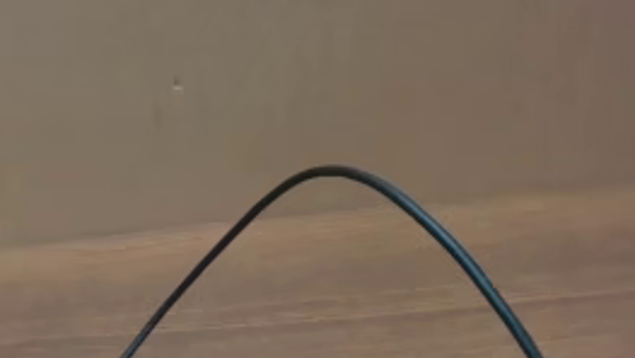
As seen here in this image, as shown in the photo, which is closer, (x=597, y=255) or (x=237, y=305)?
(x=237, y=305)

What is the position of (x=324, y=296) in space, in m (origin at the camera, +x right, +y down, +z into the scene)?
(0.003, 0.077, 0.517)

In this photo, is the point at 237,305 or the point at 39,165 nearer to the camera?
the point at 237,305

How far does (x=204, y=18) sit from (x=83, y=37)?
3.56 inches

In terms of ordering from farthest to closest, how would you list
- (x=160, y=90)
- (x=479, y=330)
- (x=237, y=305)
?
(x=160, y=90)
(x=237, y=305)
(x=479, y=330)

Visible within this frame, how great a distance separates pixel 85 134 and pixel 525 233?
33.4 centimetres

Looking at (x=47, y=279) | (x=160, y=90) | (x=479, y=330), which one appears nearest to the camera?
(x=479, y=330)

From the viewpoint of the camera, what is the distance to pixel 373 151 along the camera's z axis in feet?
2.104

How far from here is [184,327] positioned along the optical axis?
1.586 feet

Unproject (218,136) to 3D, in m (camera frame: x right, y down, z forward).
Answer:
(-0.079, -0.033, 0.615)

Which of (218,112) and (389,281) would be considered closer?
(389,281)

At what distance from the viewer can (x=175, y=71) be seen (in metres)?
0.593

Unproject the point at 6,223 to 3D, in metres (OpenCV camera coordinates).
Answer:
(-0.252, 0.035, 0.604)

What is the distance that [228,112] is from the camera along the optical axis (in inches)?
24.04

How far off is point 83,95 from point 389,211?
0.256 m

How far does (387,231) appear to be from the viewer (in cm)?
60.6

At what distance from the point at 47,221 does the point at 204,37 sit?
0.192 metres

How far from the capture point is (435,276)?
53.8cm

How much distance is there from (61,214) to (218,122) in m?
0.147

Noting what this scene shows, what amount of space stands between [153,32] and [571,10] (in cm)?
31.0

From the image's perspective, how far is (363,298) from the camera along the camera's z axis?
0.512m

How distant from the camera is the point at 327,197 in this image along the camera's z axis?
0.643m

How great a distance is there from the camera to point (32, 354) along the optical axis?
455 millimetres
